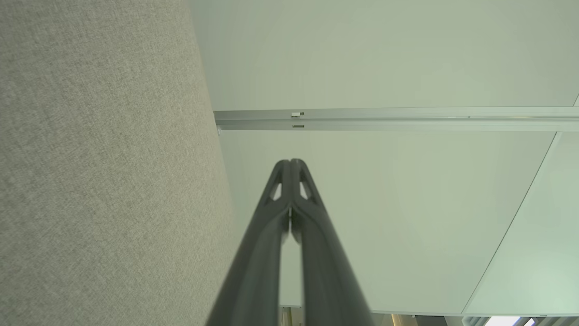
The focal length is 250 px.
The scene depth at the spot at (x=532, y=51) is 57 cm.
Out of the spot at (x=198, y=145) and the spot at (x=306, y=113), closest to the camera is the spot at (x=198, y=145).
Measured point to point, the spot at (x=77, y=263) and the spot at (x=507, y=18) are 81 cm apart.
The depth of the spot at (x=77, y=263) is 15 cm.
